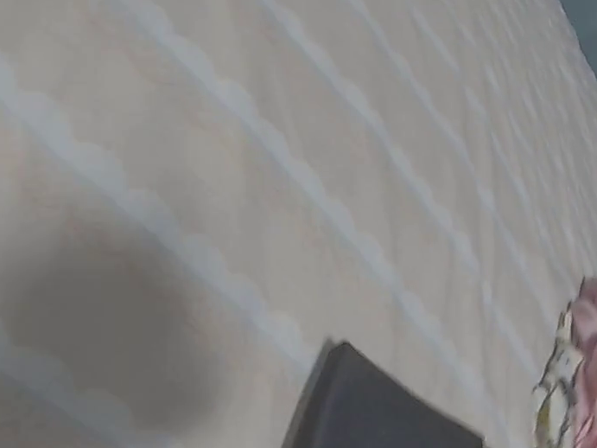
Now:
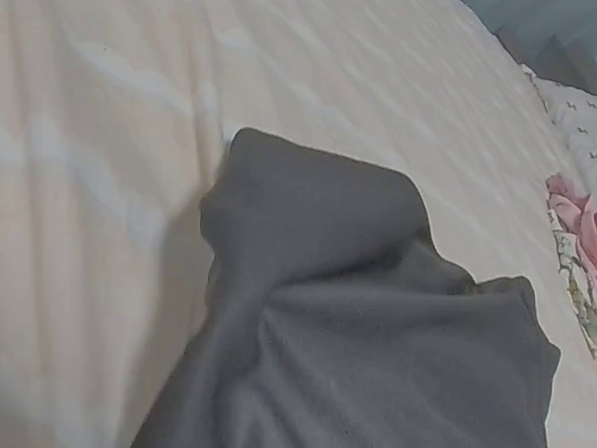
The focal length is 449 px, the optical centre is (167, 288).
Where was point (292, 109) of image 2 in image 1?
out of view
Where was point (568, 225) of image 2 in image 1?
[579, 339]
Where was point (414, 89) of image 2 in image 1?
[385, 56]
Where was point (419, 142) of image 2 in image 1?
[325, 105]
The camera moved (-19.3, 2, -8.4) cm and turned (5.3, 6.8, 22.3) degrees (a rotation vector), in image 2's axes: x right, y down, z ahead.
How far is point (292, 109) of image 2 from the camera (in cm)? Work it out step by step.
Match in image 1: out of view, so can't triangulate
Depth: about 24.5 cm
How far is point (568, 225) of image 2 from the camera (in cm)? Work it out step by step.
Match in image 1: (579, 339)
Lens distortion: too large to triangulate
Depth: about 54.5 cm
